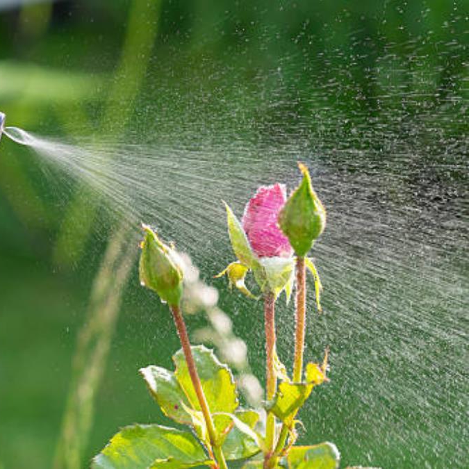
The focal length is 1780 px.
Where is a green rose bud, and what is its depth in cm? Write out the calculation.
Pixel: (302, 215)
Endpoints: (299, 256), (306, 166)
Size in pixels = √((306 − 299)² + (256 − 166)²) = 90 px
Actual size ≈ 3.6 cm
Depth = focal length × actual size ÷ size in pixels = 1780 × 3.6 ÷ 90 = 71.2 cm
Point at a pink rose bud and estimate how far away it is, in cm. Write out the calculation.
Pixel: (266, 222)
Endpoints: (265, 185), (268, 256)
Size in pixels = √((268 − 265)² + (256 − 185)²) = 71 px
Actual size ≈ 3.0 cm
Depth = focal length × actual size ÷ size in pixels = 1780 × 3.0 ÷ 71 = 75.2 cm
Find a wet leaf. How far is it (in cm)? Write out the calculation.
Pixel: (208, 380)
Endpoints: (180, 349), (234, 410)
Size in pixels = √((234 − 180)² + (410 − 349)²) = 81 px
Actual size ≈ 3.7 cm
Depth = focal length × actual size ÷ size in pixels = 1780 × 3.7 ÷ 81 = 81.3 cm
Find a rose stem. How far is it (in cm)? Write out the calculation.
Pixel: (298, 340)
Endpoints: (276, 461), (303, 258)
Size in pixels = √((303 − 276)² + (461 − 258)²) = 205 px
Actual size ≈ 8.6 cm
Depth = focal length × actual size ÷ size in pixels = 1780 × 8.6 ÷ 205 = 74.7 cm
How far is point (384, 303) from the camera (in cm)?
96.9
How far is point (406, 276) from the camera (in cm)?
98.9
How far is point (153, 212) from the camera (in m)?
1.018
